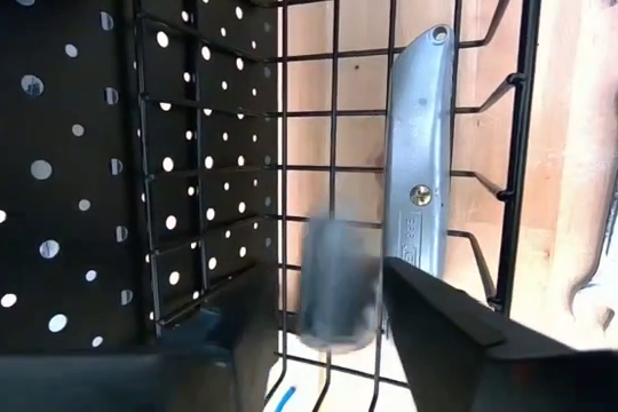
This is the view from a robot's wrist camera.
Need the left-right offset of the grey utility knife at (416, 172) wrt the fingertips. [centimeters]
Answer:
4.0 centimeters to the right.
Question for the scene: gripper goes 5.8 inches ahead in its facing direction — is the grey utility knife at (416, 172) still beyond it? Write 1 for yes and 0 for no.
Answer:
0
